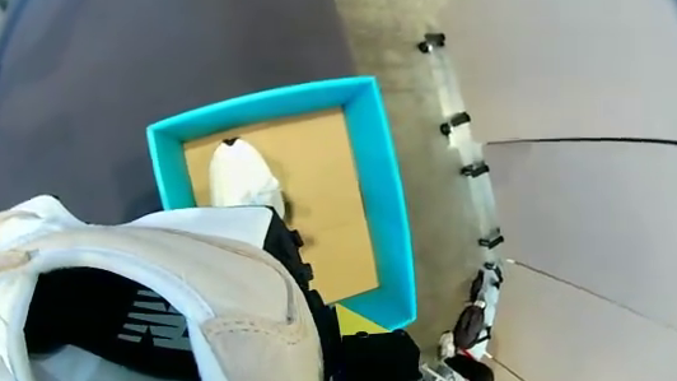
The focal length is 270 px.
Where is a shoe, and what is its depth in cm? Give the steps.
Location: (242, 181)
Edge pixels: (210, 169), (279, 182)
Size in pixels = √((279 - 210)² + (182 - 169)²) = 70 px
True size ≈ 10.3 cm
Depth = focal length × true size / size in pixels = 270 × 10.3 / 70 = 39.7 cm
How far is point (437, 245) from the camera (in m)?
1.465
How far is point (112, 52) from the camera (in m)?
0.348
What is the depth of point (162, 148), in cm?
30.1
